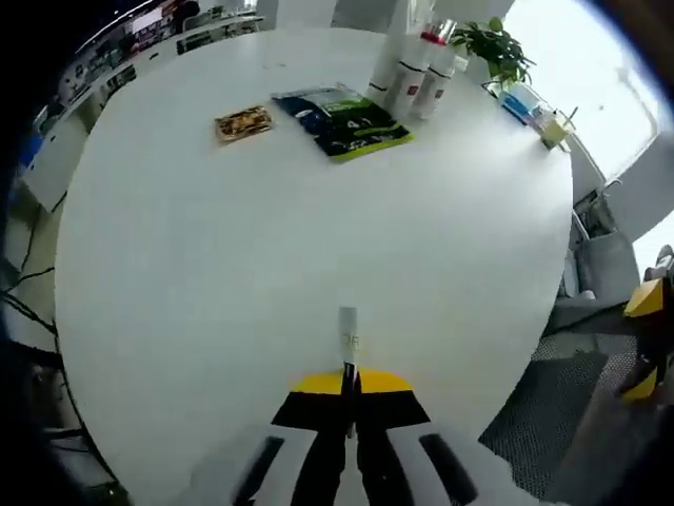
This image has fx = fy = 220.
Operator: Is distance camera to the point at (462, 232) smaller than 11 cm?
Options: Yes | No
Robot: No
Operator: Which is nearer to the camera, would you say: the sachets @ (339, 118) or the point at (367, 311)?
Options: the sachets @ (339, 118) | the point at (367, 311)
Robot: the point at (367, 311)
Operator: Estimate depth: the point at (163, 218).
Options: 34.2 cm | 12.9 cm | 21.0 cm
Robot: 12.9 cm
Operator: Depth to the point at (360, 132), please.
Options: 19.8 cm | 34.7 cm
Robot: 19.8 cm
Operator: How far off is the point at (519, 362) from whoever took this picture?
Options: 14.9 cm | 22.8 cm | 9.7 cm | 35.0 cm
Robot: 14.9 cm
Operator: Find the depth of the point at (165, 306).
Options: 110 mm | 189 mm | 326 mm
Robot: 110 mm
